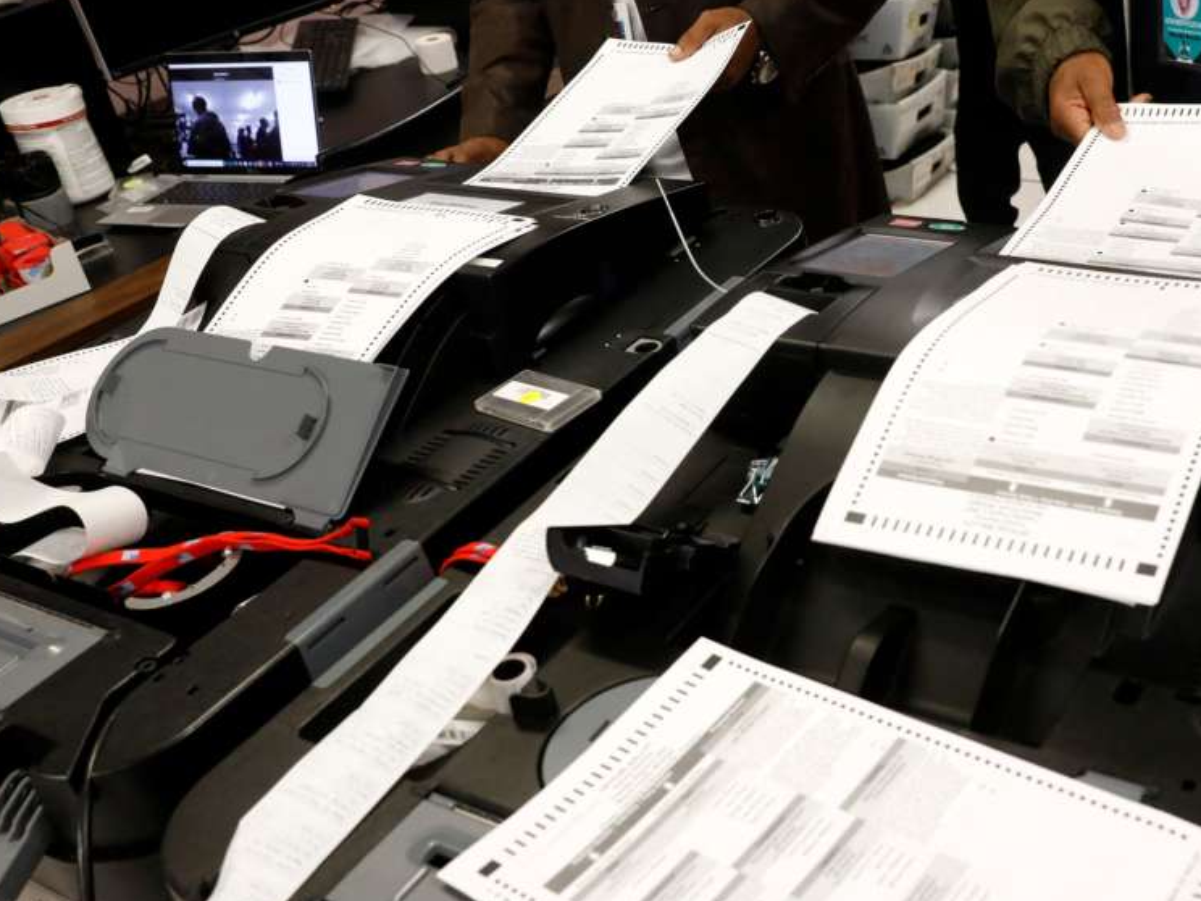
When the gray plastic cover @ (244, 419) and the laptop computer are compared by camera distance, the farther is the laptop computer.
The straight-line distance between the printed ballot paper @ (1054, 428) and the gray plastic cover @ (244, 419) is 22.3 inches.
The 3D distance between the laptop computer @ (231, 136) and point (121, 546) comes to 48.0 inches.
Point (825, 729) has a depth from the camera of 34.8 inches.
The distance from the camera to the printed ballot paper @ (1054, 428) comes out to 36.8 inches.
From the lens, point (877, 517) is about 36.5 inches away.
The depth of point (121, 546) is 42.9 inches.
